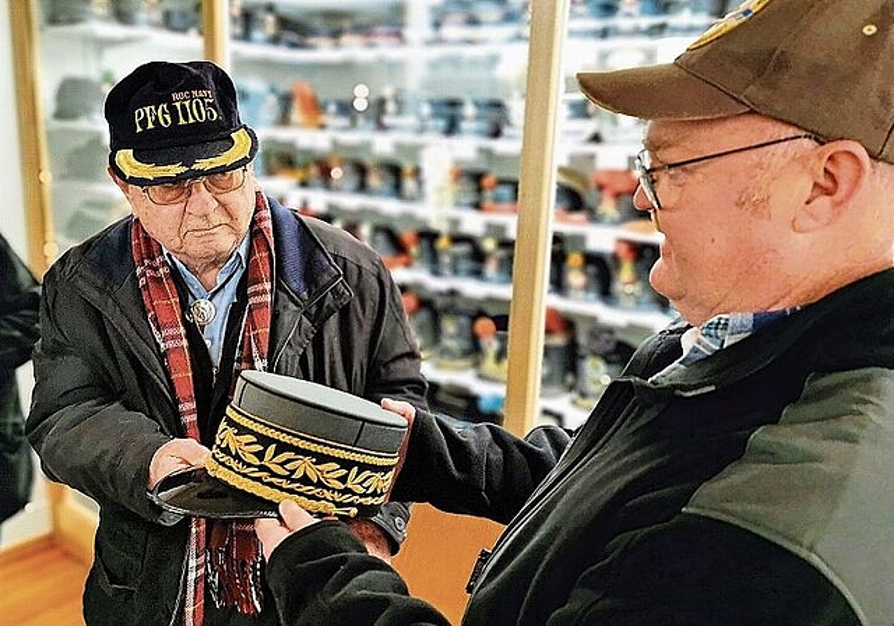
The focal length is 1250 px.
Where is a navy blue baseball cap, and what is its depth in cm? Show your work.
Position in the image: (176, 123)
Edges: (109, 123), (247, 126)
Apparent size = √((247 − 109)² + (126 − 123)²) = 138 px
Real size ≈ 15.2 cm
Distance from the camera = focal length × real size / apparent size = 1250 × 15.2 / 138 = 137.7 cm
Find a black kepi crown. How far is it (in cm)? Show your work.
Position in the image: (291, 453)
Edges: (159, 481), (405, 431)
Apparent size = √((405 − 159)² + (481 − 431)²) = 251 px
Real size ≈ 22.8 cm
Distance from the camera = focal length × real size / apparent size = 1250 × 22.8 / 251 = 113.5 cm
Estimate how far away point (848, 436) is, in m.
0.944
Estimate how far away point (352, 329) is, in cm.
147.4
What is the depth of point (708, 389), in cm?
101.0
